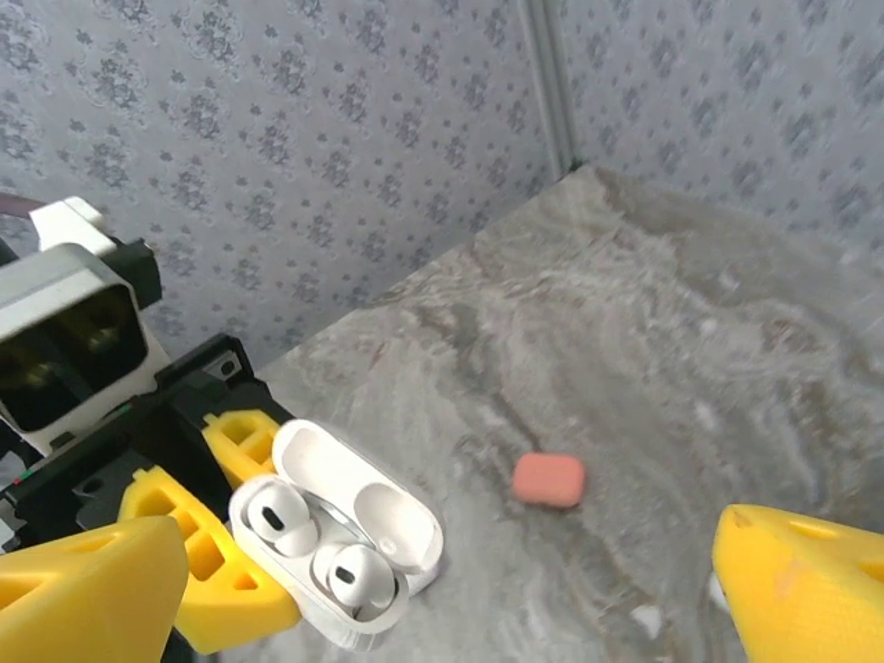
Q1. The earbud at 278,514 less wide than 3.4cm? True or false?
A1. true

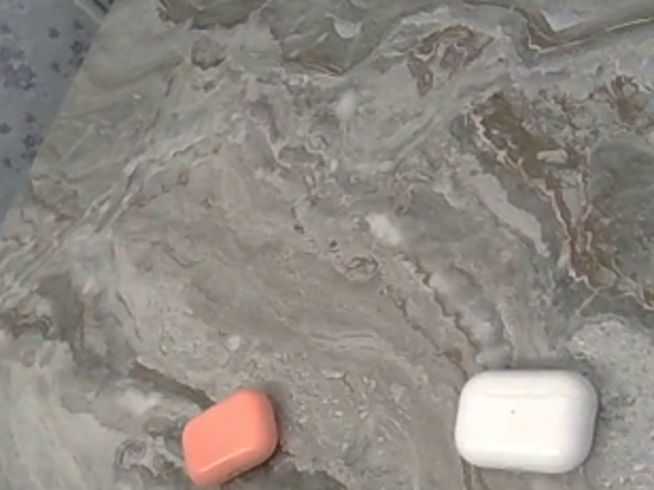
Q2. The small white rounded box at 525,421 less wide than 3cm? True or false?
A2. false

